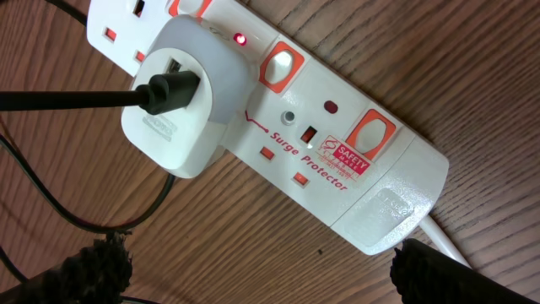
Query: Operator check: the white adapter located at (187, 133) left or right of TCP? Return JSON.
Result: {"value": "left"}
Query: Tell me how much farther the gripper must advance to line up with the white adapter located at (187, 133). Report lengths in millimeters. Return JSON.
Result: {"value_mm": 33}
